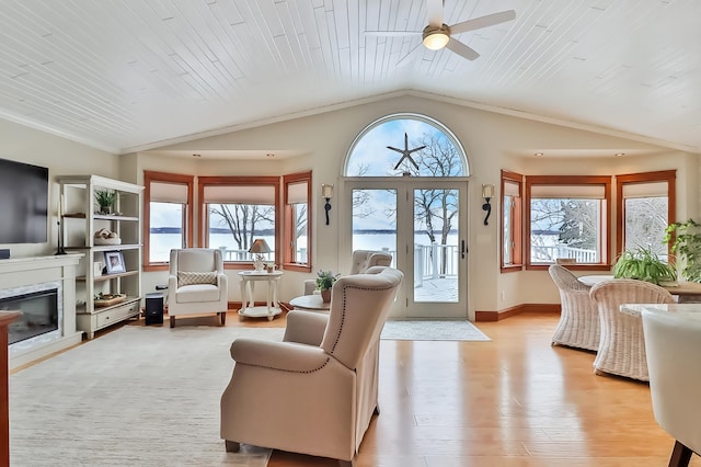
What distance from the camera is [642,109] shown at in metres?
4.52

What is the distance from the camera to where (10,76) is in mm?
3182

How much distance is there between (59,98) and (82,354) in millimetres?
2474

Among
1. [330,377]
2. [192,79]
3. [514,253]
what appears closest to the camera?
[330,377]

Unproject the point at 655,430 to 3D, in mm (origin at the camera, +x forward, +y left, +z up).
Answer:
(2535, -1924, -1240)

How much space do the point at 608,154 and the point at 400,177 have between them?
3.05 metres

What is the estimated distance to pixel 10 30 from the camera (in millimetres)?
2633

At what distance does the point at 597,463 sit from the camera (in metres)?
2.18

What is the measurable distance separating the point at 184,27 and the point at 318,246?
3.29m

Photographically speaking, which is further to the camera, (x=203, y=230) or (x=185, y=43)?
(x=203, y=230)

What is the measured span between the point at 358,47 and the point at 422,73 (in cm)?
127

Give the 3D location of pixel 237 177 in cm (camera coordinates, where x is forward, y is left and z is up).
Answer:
(636, 179, 89)

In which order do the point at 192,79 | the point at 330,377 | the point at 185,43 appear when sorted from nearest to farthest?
the point at 330,377
the point at 185,43
the point at 192,79

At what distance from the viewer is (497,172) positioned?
569 cm

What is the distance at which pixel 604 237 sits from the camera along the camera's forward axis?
6.20 metres

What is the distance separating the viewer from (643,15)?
2.91 meters

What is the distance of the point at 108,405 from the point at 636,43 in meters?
4.89

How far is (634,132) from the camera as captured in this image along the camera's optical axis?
5.32 metres

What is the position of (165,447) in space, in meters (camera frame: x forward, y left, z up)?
(2.29, 1.05, -1.22)

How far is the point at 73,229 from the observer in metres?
4.88

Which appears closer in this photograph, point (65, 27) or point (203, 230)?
point (65, 27)

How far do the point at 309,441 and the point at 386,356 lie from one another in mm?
2051

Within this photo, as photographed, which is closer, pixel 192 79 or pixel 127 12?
pixel 127 12
